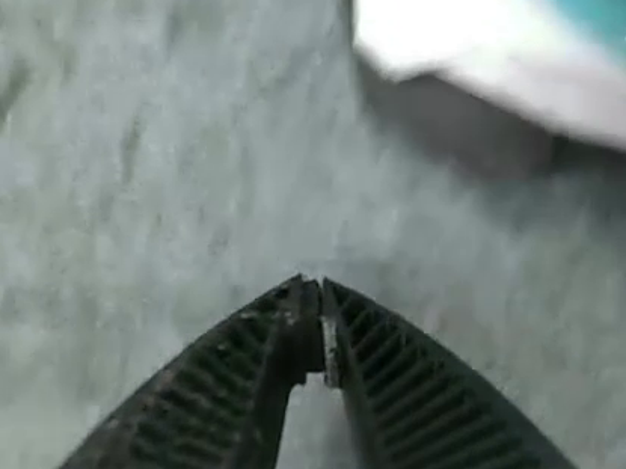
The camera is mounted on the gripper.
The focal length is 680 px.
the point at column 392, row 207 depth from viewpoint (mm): 159
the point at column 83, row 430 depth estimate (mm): 148
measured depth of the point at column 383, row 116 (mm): 163
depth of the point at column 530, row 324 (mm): 156
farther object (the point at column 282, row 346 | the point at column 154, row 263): point at column 154, row 263
